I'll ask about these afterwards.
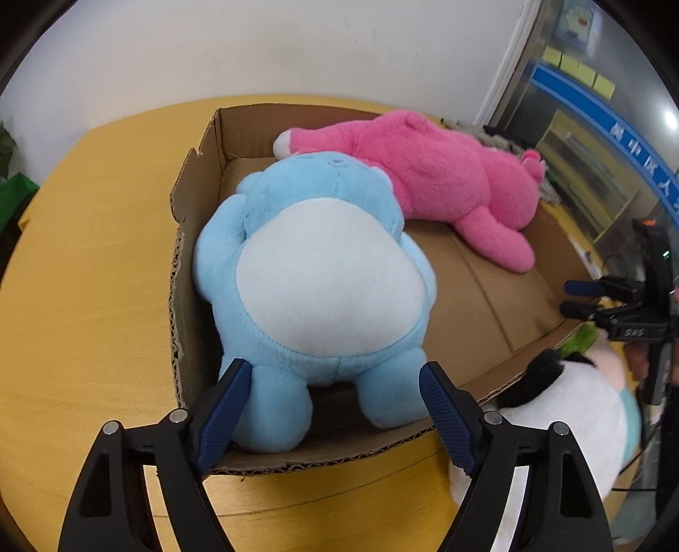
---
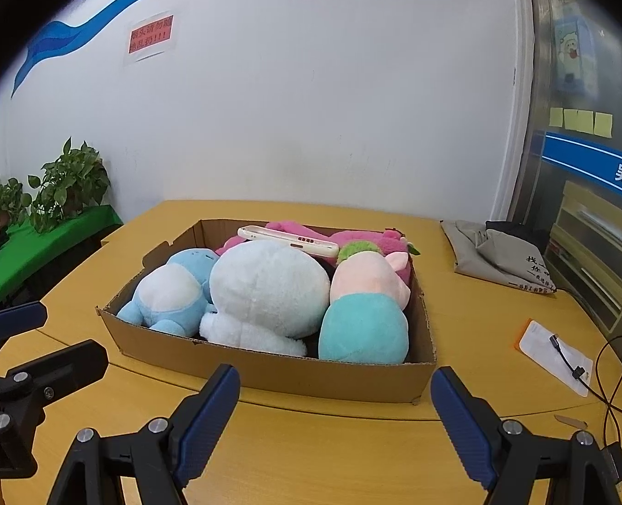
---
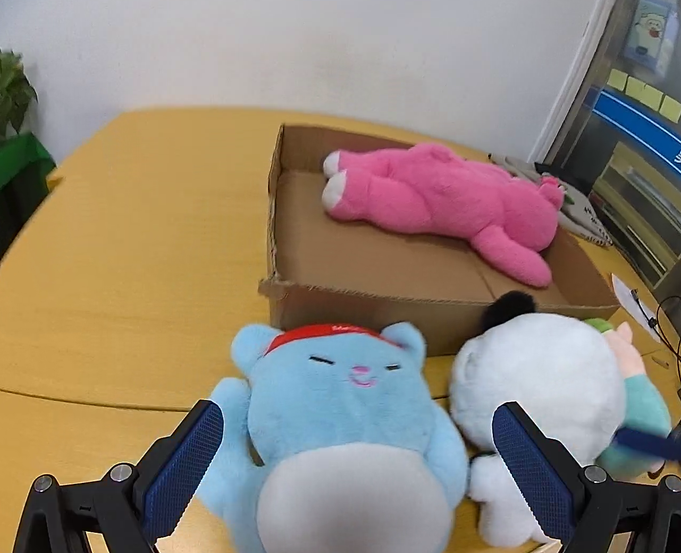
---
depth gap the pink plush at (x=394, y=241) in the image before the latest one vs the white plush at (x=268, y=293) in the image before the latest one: 98 millimetres.
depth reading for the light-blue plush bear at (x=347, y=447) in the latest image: 140 millimetres.
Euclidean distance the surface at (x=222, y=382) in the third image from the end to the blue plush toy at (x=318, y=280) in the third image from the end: 59 millimetres.
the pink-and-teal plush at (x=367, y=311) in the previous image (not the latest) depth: 297 millimetres.
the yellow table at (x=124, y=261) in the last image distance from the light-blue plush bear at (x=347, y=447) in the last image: 321 millimetres.
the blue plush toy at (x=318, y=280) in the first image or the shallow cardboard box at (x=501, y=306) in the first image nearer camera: The blue plush toy.
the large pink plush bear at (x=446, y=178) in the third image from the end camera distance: 229 millimetres.
